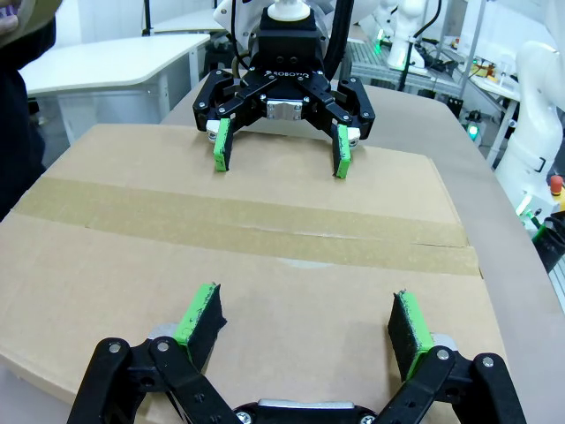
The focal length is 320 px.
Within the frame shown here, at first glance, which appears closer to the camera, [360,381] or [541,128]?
[360,381]

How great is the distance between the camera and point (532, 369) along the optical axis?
0.221 m

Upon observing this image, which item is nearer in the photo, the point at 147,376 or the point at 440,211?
the point at 147,376

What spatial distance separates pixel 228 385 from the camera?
0.118m

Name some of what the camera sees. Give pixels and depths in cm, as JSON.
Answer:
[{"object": "lid", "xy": [132, 257], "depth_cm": 16.6}]

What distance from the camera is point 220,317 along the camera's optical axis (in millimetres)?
136

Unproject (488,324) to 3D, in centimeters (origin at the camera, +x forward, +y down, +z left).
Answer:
(14.3, 5.9, -11.2)

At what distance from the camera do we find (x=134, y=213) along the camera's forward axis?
0.200 m

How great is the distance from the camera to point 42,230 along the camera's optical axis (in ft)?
0.565

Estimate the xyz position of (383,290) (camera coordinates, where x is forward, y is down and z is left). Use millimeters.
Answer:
(167, 40, -55)

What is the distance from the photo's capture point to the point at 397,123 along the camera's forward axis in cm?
57.4

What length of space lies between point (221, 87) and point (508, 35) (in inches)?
70.98

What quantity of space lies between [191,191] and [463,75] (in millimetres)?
1682

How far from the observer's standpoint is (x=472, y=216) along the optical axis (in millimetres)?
386

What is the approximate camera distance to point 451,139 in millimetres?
552

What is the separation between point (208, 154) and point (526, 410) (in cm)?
37.3

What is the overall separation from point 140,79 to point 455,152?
30.00 inches

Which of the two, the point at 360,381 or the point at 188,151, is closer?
the point at 360,381
